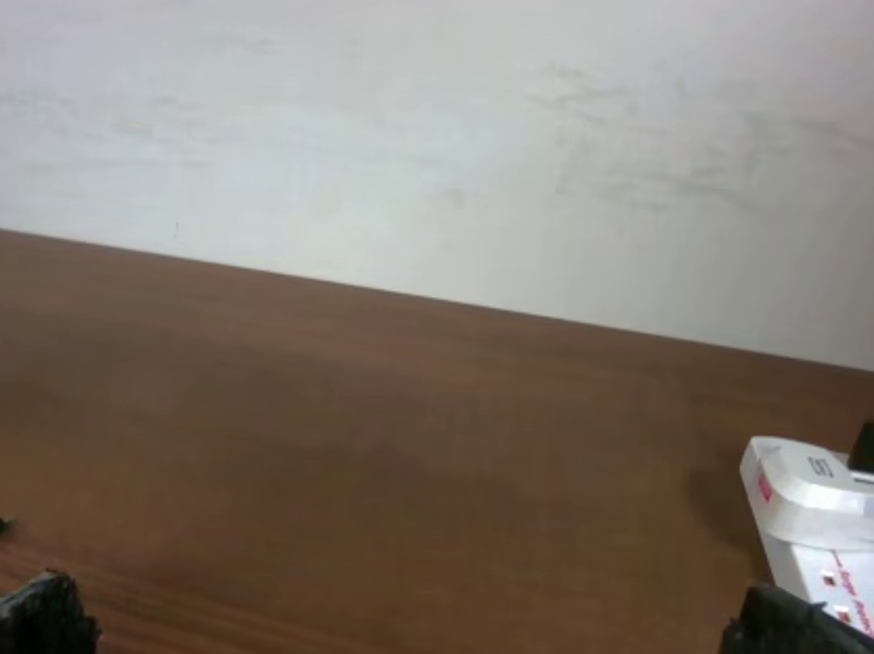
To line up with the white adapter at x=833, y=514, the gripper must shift right.
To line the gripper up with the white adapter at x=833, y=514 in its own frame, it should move 7.9 inches right and 5.2 inches down.
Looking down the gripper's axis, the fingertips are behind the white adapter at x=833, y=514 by 7.7 inches.
